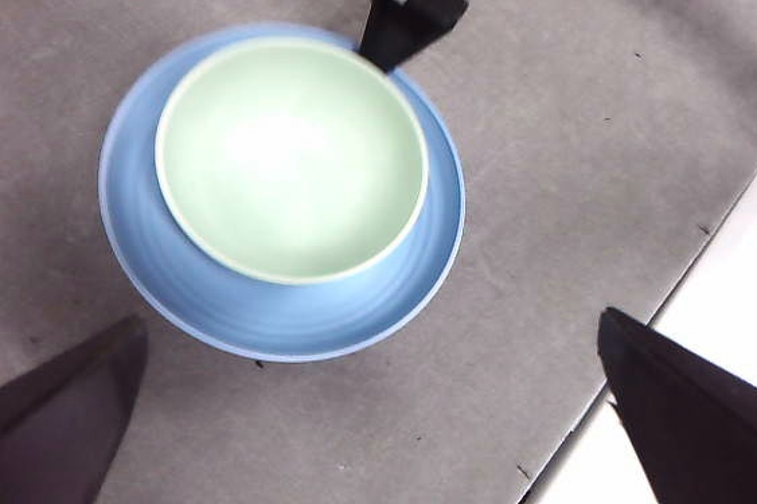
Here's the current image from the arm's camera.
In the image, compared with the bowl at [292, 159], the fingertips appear lower.
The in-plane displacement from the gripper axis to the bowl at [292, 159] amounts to 5.0 centimeters left and 4.1 centimeters down.
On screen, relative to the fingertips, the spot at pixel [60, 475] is lower.
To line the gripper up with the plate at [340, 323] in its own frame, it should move 1.9 centimeters left and 11.0 centimeters down.
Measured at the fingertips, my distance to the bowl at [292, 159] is 24.3 centimeters.
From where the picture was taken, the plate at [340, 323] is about 32.0 centimeters away.
